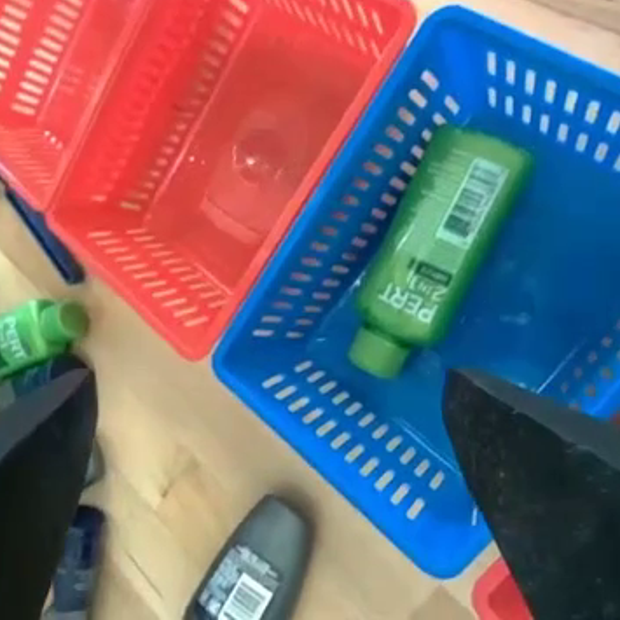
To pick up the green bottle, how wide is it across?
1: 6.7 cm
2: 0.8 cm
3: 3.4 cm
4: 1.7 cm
3
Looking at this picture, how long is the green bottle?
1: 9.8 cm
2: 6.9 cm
1
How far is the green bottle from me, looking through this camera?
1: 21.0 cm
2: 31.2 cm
1
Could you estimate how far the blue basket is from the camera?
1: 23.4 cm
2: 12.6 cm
1
